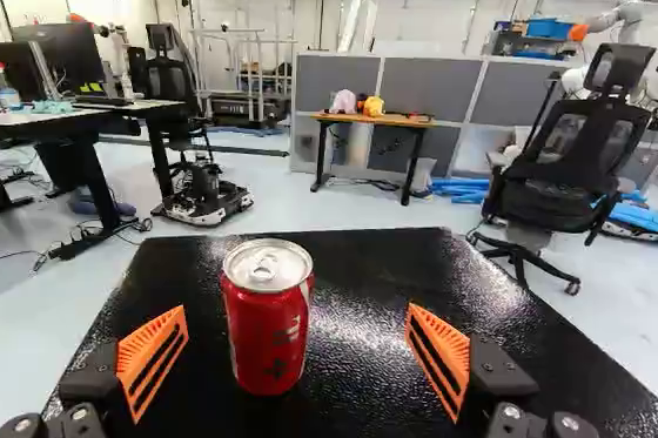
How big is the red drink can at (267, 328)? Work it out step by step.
True size ≈ 11.6 cm
Endpoints: (267, 238), (267, 395)
Apparent size = 395 - 238 = 157 px
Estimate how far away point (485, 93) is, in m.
2.50
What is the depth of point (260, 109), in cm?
514.9
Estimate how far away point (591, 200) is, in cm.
139.3
